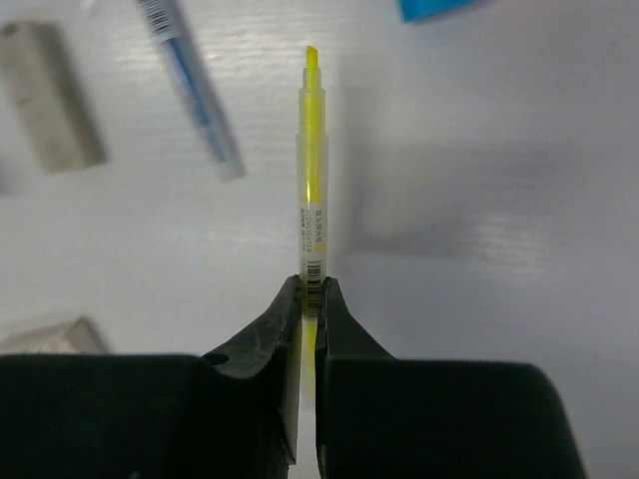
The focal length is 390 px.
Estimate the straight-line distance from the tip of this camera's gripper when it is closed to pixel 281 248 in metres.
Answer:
0.03

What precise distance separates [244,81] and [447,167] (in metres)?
0.08

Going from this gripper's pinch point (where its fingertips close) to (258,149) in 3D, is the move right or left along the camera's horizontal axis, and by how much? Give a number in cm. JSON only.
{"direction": "left", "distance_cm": 2.2}

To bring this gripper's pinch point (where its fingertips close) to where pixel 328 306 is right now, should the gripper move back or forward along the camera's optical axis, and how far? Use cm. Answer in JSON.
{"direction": "back", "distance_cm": 3.9}

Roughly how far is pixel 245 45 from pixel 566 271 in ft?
0.50

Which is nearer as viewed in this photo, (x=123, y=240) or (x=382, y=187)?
(x=382, y=187)

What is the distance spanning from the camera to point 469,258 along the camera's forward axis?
0.16 metres

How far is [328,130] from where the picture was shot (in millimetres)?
148

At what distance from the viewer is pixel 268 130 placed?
151 millimetres

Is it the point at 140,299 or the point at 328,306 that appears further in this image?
the point at 140,299

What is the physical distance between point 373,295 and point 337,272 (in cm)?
1.9

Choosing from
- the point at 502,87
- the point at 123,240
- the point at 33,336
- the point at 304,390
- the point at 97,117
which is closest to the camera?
the point at 304,390

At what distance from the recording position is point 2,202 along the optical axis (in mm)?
179

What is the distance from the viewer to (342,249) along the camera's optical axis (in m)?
0.17

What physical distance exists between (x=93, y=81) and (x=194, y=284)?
9.4 centimetres

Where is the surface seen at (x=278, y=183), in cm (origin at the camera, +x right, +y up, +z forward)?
(-2.0, 2.2, 15.9)

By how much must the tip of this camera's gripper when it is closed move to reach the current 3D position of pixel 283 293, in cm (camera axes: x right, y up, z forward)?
(-0.8, 0.1, -2.6)

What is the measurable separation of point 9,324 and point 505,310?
25.4cm

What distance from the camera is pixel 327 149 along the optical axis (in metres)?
0.14

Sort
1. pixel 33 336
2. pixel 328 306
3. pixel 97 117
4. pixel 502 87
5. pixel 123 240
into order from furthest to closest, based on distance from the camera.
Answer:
pixel 33 336, pixel 123 240, pixel 97 117, pixel 502 87, pixel 328 306

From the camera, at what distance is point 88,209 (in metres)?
0.17

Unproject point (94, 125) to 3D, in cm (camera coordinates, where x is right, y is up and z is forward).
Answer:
(-9.5, 4.5, 15.8)

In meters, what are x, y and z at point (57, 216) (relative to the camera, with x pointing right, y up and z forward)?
(-0.124, 0.009, 0.178)

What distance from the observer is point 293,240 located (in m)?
0.17

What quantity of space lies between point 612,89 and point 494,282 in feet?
0.27

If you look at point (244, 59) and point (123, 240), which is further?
point (123, 240)

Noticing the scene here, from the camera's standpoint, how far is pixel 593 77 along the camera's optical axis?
13.0 centimetres
